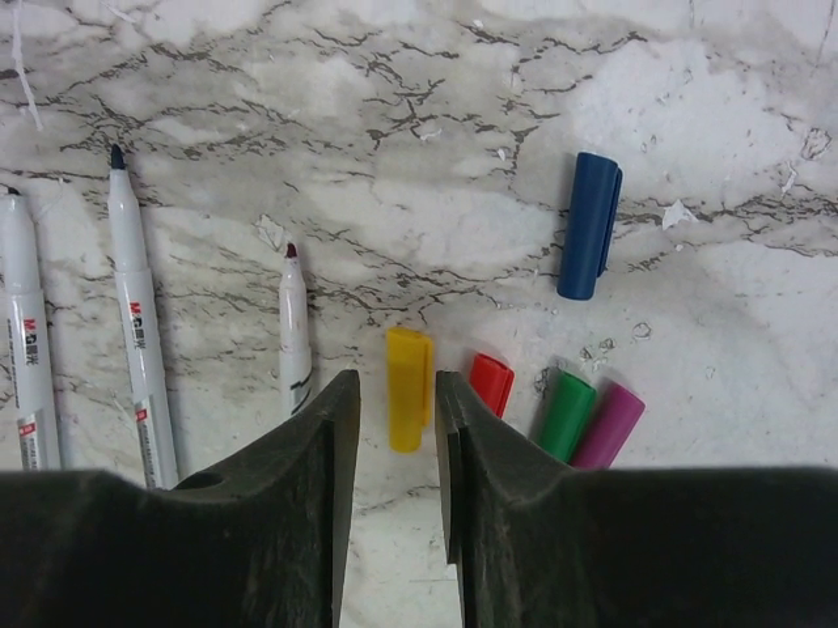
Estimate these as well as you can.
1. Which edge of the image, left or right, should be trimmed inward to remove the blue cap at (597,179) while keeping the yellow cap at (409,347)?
right
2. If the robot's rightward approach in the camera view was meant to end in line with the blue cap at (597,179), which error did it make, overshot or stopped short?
stopped short
